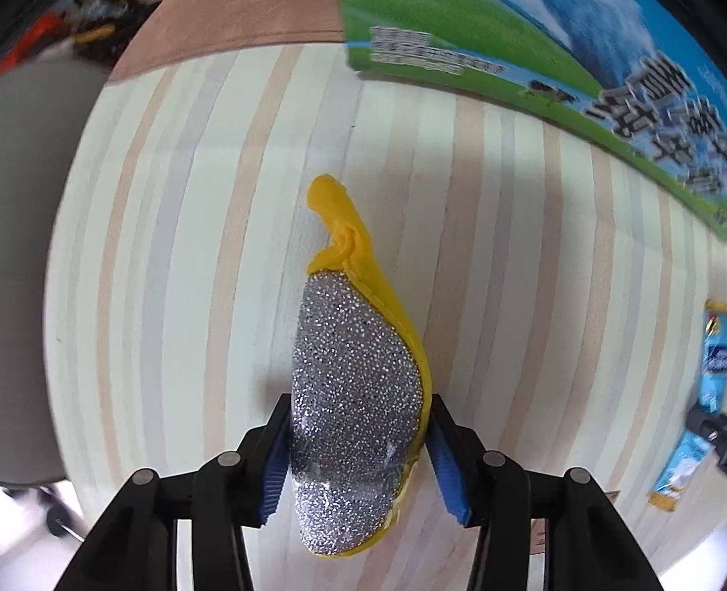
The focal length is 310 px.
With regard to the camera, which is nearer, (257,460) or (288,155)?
(257,460)

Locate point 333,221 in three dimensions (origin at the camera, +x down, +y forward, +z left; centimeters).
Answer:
(-2.4, 9.6, 1.0)

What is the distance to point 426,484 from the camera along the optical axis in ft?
0.365

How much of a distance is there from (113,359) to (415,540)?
177mm

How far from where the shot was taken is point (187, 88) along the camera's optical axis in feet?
0.372

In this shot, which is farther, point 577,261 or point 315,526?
point 577,261

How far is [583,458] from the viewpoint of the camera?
0.109 meters

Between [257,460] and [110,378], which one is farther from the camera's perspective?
[110,378]

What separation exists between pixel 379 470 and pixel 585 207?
0.458 feet

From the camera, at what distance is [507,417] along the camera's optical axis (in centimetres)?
11.0

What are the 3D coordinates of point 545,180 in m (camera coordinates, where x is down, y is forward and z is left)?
(-0.052, 0.109, -0.080)

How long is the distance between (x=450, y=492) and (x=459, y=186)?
0.106 m

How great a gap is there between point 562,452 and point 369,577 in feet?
0.398

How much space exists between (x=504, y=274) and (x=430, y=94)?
0.275 feet

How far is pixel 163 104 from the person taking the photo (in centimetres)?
11.4

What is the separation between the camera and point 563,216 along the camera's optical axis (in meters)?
0.109

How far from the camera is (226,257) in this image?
112 millimetres

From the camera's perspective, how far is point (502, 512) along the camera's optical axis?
4.7cm

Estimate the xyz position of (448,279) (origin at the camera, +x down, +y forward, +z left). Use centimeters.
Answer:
(-0.6, 11.0, -3.2)

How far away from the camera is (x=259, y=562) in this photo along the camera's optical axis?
11.2 cm

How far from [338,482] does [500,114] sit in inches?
6.31
